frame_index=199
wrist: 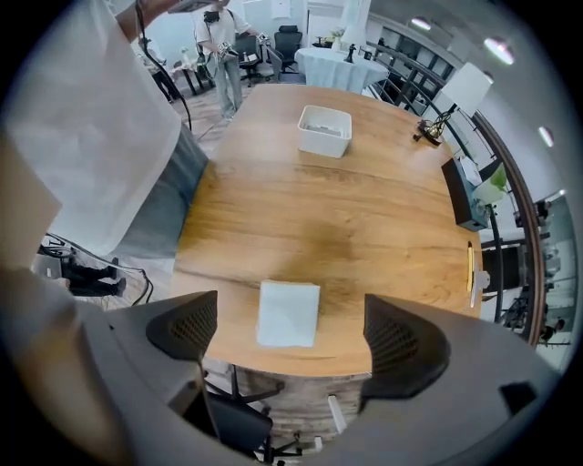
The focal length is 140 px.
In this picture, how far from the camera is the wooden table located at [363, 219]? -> Roughly 11.5 inches from the viewpoint.
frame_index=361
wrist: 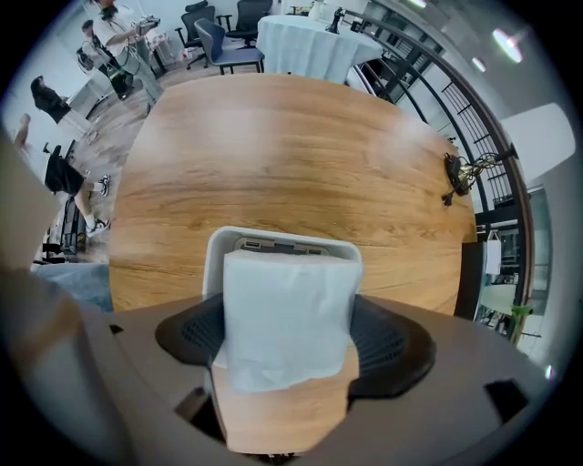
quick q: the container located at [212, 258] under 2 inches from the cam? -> Nope.
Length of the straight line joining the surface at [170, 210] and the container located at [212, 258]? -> About 5.2 inches, straight-line.
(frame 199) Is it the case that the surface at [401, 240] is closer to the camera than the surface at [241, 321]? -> Nope.
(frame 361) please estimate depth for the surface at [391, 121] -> Its depth is about 9.0 inches.
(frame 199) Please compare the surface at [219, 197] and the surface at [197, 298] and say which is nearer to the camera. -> The surface at [197, 298] is closer to the camera.
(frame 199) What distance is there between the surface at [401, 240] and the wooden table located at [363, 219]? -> approx 4.4 inches
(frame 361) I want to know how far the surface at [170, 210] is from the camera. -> About 6.3 inches.
